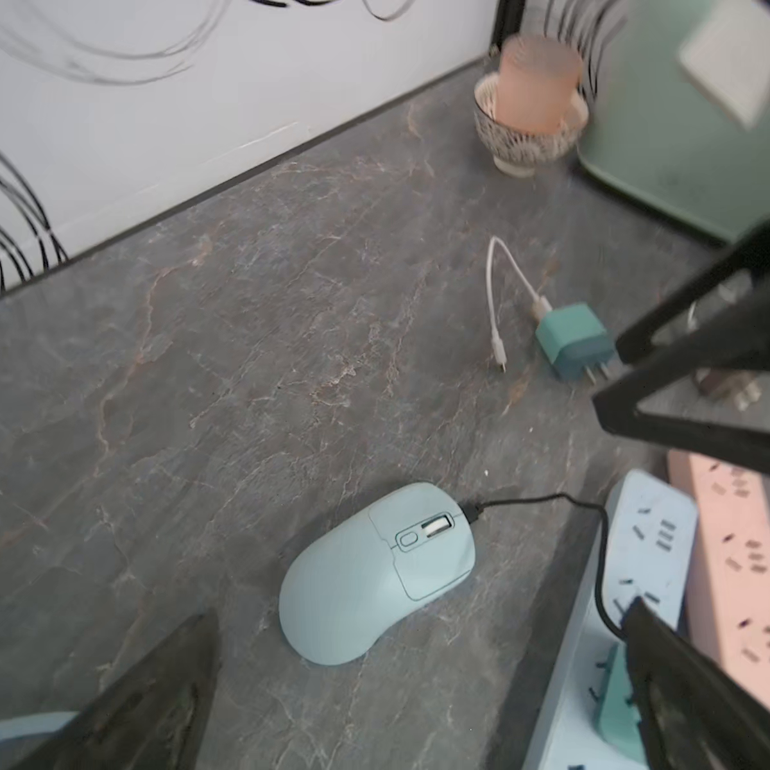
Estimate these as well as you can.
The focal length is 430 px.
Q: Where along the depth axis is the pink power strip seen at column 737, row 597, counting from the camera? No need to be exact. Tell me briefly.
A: The pink power strip seen at column 737, row 597 sits about 23 cm away.
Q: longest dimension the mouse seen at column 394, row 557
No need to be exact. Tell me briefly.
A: Estimated 11 cm.
